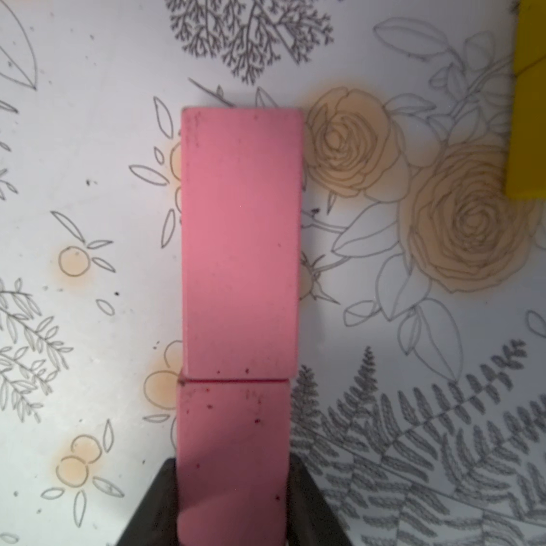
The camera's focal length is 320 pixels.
Q: lateral offset of the pink block at (x=238, y=355) from the gripper fingers, in centimeters?
A: 0.2 cm to the right
Q: As the gripper's camera sees it, which way, up or down, to aim at the pink block at (x=238, y=355)?
A: Up
